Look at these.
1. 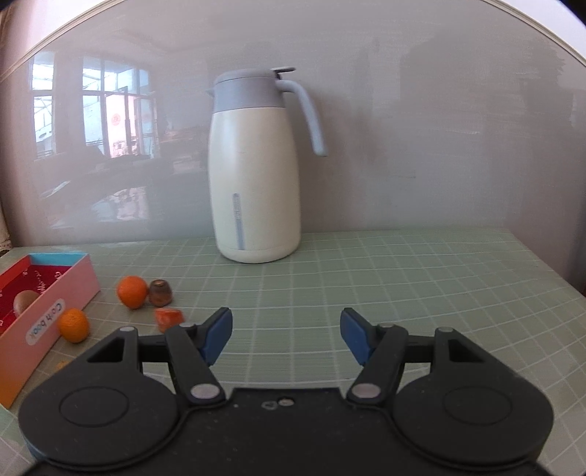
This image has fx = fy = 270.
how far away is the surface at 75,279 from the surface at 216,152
9.7 in

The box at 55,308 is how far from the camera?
8.7 in

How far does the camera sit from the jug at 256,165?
12.8 in

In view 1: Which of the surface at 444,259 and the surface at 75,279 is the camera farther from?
the surface at 444,259

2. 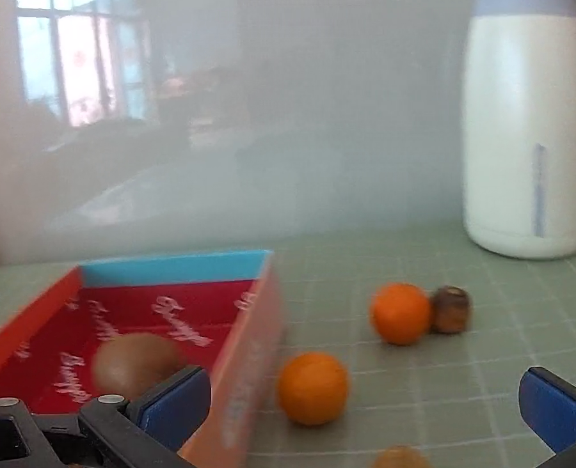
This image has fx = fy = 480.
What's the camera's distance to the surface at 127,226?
22.6 in

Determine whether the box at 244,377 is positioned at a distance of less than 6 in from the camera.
nope

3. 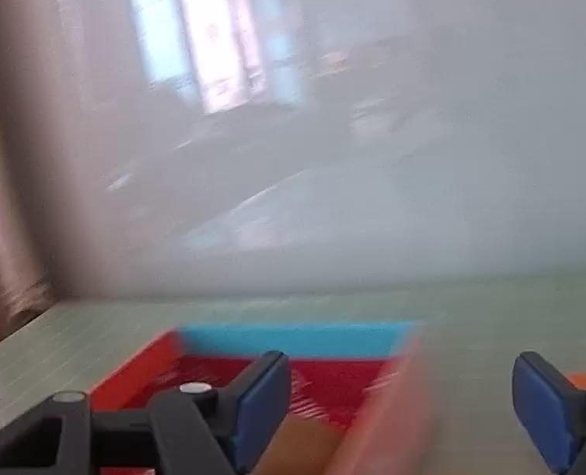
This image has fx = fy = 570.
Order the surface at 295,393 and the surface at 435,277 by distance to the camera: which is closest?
the surface at 295,393

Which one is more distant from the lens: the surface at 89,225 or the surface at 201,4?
the surface at 89,225

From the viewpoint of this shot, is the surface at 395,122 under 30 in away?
yep

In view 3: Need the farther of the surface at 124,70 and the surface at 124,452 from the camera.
the surface at 124,70

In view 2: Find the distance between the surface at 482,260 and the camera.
15.1 in

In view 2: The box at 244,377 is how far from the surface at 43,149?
19.2 in

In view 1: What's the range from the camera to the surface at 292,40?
14.1 in

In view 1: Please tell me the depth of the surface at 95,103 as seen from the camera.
15.5 in

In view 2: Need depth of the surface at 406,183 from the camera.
19.5 in

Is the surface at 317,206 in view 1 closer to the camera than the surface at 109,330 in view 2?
nope

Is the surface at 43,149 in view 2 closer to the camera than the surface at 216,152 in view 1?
nope

